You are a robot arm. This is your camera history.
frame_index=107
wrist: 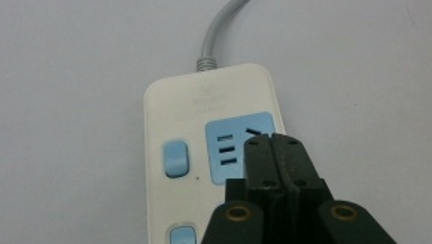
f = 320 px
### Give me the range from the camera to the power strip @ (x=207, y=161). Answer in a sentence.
The distance from the camera to the power strip @ (x=207, y=161) comes out to 15.8 cm.

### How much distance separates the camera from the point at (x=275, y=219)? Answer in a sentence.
Along the camera's viewing axis, the point at (x=275, y=219) is 7.7 cm out.

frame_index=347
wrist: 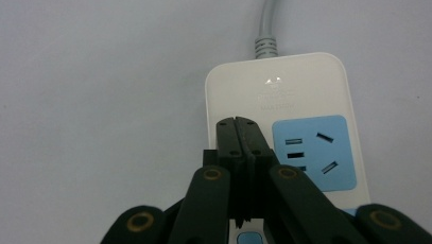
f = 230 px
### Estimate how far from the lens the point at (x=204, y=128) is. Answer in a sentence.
The scene depth at the point at (x=204, y=128) is 14.7 cm.

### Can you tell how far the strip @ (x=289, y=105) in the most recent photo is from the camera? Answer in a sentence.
The range from the camera to the strip @ (x=289, y=105) in the most recent photo is 11.4 cm.

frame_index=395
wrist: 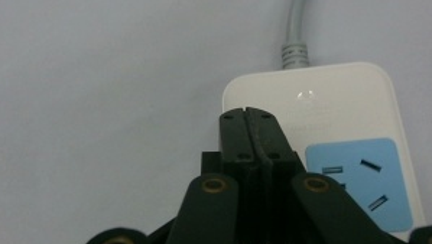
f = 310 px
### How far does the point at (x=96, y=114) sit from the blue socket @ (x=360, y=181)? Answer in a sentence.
The 3D distance between the blue socket @ (x=360, y=181) and the point at (x=96, y=114) comes to 13.6 cm.

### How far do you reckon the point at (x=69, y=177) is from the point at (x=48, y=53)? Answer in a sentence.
Measured in 3D, the distance from the point at (x=69, y=177) to the point at (x=48, y=53) is 7.7 cm.

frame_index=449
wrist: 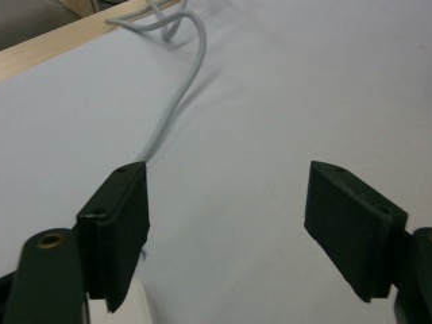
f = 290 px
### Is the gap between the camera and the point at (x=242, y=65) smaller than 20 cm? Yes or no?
No.

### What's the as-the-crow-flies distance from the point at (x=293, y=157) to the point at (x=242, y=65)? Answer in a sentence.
distance from the point at (x=293, y=157) to the point at (x=242, y=65) is roughly 13.7 cm

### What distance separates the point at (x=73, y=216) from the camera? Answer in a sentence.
The distance between the lens and the point at (x=73, y=216) is 21.6 cm.

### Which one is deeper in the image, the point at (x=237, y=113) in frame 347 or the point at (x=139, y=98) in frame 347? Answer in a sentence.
Measured from the camera, the farther of the point at (x=139, y=98) in frame 347 and the point at (x=237, y=113) in frame 347 is the point at (x=139, y=98) in frame 347.

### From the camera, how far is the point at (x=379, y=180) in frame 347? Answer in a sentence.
The point at (x=379, y=180) in frame 347 lies at roughly 13.0 cm from the camera.

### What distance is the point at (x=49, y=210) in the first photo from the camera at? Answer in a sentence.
Relative to the camera, the point at (x=49, y=210) in the first photo sits at a depth of 19.0 cm.

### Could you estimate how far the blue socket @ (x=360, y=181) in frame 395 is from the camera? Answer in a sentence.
The scene depth at the blue socket @ (x=360, y=181) in frame 395 is 12.0 cm.

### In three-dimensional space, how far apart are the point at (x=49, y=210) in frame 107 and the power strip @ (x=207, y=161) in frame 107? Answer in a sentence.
The distance from the point at (x=49, y=210) in frame 107 to the power strip @ (x=207, y=161) in frame 107 is 10.1 cm.

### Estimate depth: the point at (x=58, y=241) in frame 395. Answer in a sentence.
The point at (x=58, y=241) in frame 395 is at a depth of 16.0 cm.

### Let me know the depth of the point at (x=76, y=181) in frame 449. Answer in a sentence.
The point at (x=76, y=181) in frame 449 is at a depth of 23.5 cm.

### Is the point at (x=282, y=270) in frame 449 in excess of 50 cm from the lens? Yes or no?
No.

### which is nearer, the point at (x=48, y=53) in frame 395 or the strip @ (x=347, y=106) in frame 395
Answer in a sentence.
Of the point at (x=48, y=53) in frame 395 and the strip @ (x=347, y=106) in frame 395, the shallower in depth is the strip @ (x=347, y=106) in frame 395.

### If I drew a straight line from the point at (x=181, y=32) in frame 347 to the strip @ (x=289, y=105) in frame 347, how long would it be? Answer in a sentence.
The real-world distance between the point at (x=181, y=32) in frame 347 and the strip @ (x=289, y=105) in frame 347 is approximately 9.4 cm.

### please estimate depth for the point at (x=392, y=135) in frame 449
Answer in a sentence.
The distance between the lens and the point at (x=392, y=135) in frame 449 is 27.8 cm.

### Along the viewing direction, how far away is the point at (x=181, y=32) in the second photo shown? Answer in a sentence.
From where the picture was taken, the point at (x=181, y=32) in the second photo shown is about 16.0 cm away.

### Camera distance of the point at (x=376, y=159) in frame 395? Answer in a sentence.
From the look of it, the point at (x=376, y=159) in frame 395 is 12.1 cm from the camera.

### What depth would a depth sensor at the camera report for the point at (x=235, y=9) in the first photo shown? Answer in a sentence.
Measured from the camera, the point at (x=235, y=9) in the first photo shown is 24.2 cm away.

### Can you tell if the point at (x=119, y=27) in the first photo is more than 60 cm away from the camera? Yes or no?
No.

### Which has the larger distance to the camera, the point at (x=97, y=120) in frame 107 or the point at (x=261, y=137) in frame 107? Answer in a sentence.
Given the point at (x=97, y=120) in frame 107 and the point at (x=261, y=137) in frame 107, the farther one from the lens is the point at (x=97, y=120) in frame 107.

